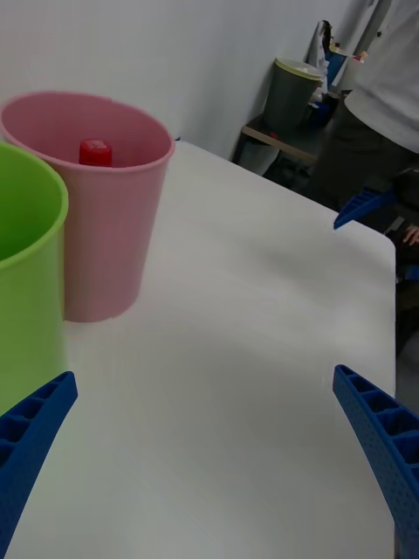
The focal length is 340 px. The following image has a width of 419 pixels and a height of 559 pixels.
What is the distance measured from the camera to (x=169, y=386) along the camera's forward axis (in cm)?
40.9

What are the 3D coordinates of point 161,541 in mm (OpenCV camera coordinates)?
(-41, 232, 303)

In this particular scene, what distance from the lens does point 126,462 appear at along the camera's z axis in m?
0.341

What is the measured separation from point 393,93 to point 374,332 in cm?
69.3

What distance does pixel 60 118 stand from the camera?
0.383 metres

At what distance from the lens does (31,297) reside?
0.234 metres

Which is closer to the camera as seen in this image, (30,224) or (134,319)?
(30,224)

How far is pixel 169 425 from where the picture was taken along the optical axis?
0.376 meters

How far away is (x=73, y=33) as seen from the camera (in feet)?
1.484

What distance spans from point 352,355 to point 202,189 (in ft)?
1.478

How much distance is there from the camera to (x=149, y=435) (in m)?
0.365

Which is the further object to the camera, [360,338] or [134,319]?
[360,338]

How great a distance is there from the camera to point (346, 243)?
733 millimetres

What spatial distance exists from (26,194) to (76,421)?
23.0 centimetres

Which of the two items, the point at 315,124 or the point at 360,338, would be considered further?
the point at 315,124

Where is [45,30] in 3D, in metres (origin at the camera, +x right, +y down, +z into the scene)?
(-0.199, -0.307, 0.416)

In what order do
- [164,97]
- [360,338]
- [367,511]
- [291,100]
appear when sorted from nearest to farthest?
[367,511] < [360,338] < [164,97] < [291,100]

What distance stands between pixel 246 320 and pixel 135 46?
1.621 ft

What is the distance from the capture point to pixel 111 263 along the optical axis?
37.5 centimetres

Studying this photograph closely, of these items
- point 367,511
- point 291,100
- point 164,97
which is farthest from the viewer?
point 291,100

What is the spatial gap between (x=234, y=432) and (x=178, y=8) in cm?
72.7

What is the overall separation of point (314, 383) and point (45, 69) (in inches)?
21.45

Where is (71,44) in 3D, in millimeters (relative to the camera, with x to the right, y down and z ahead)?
(-185, -318, 458)
